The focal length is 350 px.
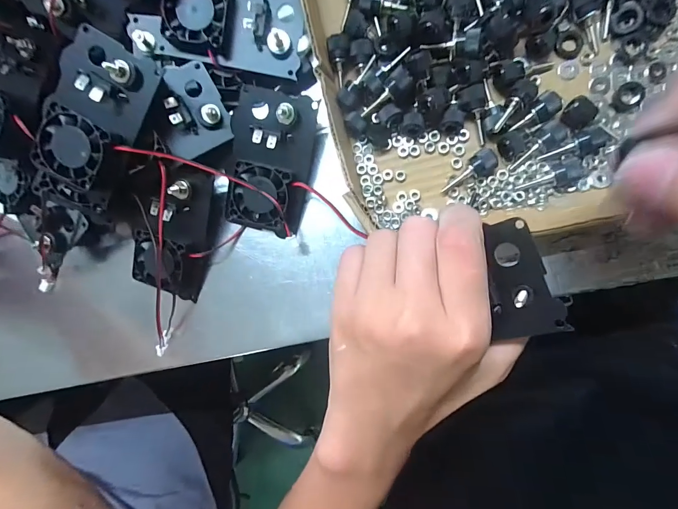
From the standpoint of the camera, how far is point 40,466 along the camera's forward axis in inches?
8.44

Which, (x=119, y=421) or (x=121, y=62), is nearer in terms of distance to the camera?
(x=121, y=62)

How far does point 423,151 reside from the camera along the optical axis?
9.14 inches

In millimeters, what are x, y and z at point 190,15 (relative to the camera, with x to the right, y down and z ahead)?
(-90, -145, 215)

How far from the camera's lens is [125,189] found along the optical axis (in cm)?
22.8

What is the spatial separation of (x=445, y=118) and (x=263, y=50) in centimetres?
12.5

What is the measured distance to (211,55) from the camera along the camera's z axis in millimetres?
225

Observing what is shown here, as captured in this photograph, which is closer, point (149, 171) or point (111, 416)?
point (149, 171)

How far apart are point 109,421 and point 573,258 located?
0.600 meters

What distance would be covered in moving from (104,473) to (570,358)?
610mm

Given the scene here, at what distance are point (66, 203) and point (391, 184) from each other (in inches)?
8.42

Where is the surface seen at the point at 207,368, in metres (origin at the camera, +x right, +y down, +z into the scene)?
(-0.198, 0.172, 0.534)

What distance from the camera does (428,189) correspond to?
233mm

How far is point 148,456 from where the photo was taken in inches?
21.16

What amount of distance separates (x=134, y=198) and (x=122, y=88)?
2.66 inches

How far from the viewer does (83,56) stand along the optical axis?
0.201 meters

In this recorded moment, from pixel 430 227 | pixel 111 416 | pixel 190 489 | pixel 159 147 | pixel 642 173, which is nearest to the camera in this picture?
pixel 642 173

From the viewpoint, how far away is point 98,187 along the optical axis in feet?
0.704

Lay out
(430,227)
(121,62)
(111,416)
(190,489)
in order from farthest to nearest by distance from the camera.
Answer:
(111,416) > (190,489) > (121,62) > (430,227)

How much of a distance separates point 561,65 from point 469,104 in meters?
0.062

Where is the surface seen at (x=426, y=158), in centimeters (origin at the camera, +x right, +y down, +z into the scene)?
(5.7, -6.3, 23.3)

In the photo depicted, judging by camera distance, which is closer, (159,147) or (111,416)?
(159,147)

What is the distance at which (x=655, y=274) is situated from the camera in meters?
0.216
